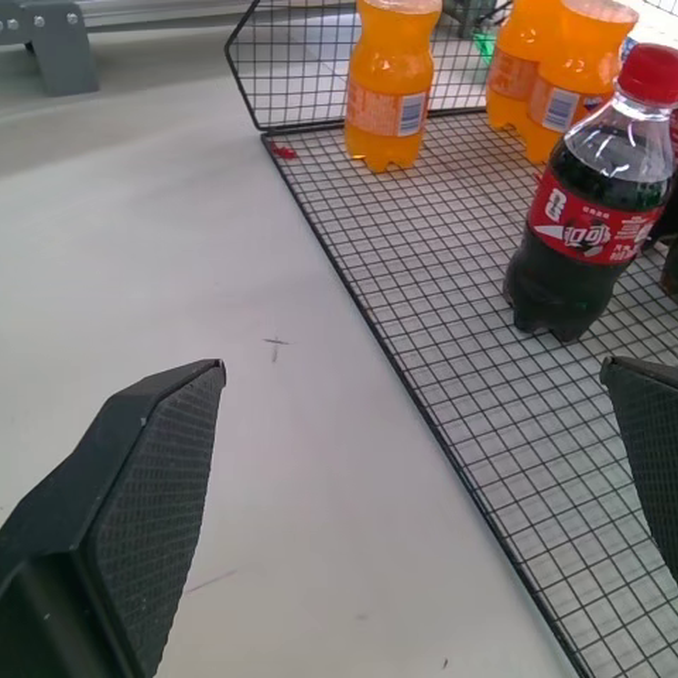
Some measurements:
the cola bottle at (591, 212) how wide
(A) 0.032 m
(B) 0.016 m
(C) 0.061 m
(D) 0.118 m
(C)

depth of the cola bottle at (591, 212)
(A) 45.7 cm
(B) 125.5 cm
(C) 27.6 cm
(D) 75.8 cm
(C)

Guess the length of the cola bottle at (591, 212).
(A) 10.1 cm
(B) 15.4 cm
(B)

